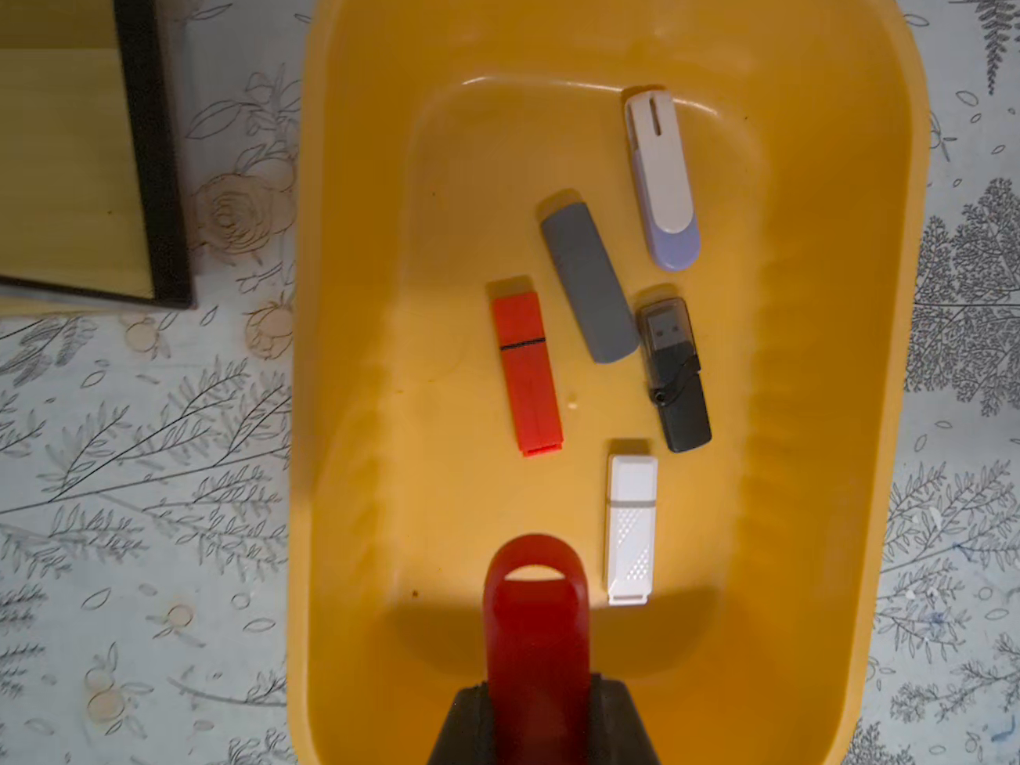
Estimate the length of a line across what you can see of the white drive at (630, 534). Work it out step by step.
Real span ≈ 5.6 cm
Endpoints: (629, 605), (633, 455)
Apparent span = √((633 - 629)² + (605 - 455)²) = 150 px
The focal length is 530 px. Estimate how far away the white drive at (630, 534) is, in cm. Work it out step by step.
Depth = focal length × real span / apparent span = 530 × 5.6 / 150 = 19.8 cm
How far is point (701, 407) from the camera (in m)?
0.20
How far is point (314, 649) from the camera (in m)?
0.14
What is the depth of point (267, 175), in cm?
18.2
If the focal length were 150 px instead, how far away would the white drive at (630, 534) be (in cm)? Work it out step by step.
Depth = focal length × real span / apparent span = 150 × 5.6 / 150 = 5.6 cm
